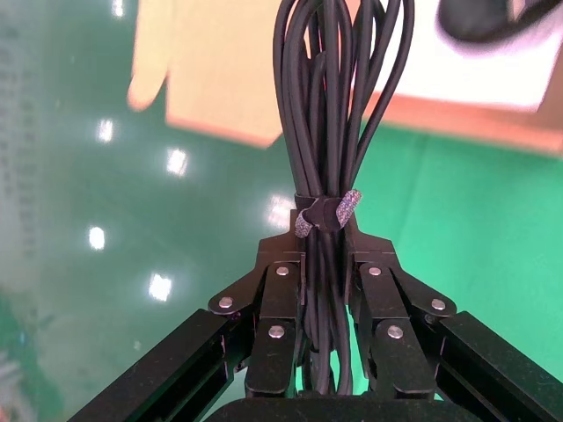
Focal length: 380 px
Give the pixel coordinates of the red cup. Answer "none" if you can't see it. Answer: none
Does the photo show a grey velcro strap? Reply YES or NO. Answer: YES
